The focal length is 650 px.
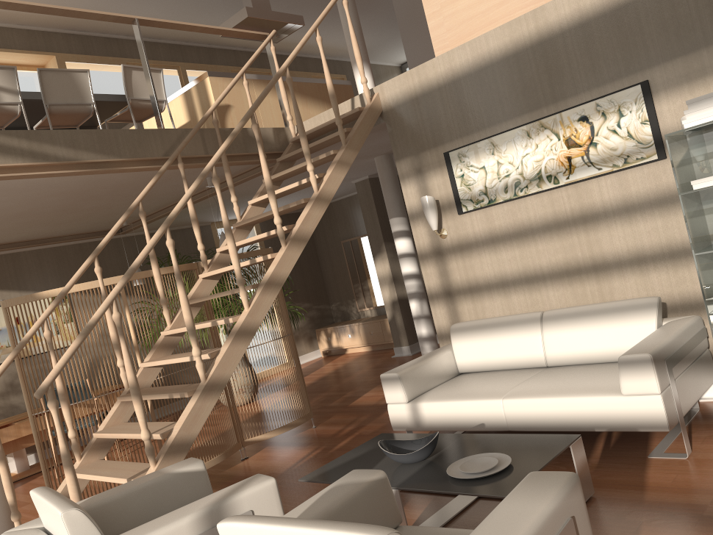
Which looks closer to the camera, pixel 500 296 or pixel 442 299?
pixel 500 296

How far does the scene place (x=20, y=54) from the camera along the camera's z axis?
7.84 m

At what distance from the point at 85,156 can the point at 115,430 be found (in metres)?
1.91

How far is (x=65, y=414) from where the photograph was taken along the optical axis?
4.04 metres

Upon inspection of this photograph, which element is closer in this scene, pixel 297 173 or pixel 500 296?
pixel 500 296

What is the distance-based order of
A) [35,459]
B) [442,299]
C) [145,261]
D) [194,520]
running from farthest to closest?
[145,261] → [35,459] → [442,299] → [194,520]

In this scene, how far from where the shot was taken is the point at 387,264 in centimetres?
852

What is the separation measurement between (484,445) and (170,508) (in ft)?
5.04

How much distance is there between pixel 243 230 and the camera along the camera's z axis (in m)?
5.27

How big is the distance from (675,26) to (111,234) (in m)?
3.79

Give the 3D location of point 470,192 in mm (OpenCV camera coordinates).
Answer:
(858, -565, 4901)

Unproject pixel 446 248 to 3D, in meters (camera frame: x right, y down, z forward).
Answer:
(0.71, -0.15, 5.15)

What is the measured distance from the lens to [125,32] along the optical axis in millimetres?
8802

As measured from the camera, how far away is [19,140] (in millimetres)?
4243

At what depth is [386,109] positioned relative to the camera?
209 inches

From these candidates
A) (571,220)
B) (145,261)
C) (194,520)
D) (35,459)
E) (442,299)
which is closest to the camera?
(194,520)

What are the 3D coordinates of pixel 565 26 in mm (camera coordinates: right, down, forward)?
(1358, -1568, 4251)

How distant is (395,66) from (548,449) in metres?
11.5

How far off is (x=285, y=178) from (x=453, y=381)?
7.43 ft

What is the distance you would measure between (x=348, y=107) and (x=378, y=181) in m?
3.08

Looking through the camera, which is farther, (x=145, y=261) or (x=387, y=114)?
(x=145, y=261)

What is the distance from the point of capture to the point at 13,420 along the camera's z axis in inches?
260

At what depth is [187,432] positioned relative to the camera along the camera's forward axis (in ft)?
11.7
